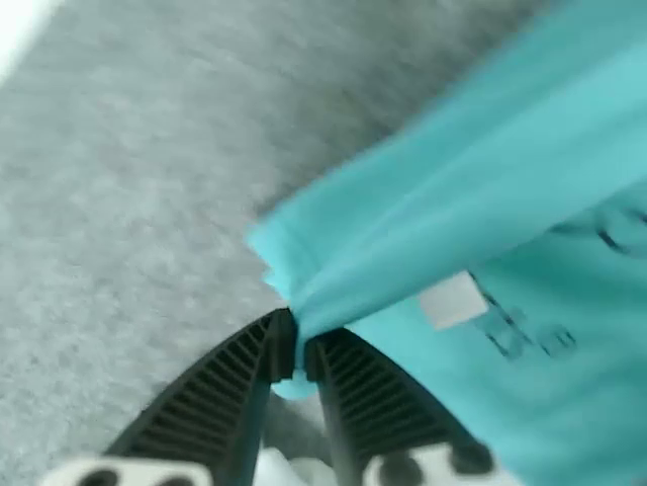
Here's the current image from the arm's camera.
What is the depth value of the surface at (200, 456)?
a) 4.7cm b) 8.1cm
b) 8.1cm
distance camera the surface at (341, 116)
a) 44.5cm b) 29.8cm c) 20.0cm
c) 20.0cm
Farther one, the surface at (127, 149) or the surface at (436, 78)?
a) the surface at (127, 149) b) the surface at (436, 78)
a) the surface at (127, 149)
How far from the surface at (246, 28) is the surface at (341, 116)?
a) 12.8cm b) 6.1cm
b) 6.1cm
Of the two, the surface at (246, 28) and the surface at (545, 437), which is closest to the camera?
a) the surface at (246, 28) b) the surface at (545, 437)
b) the surface at (545, 437)
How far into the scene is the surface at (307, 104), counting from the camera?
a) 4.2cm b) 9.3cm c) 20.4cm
c) 20.4cm
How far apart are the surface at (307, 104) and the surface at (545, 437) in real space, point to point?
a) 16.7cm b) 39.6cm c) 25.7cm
a) 16.7cm
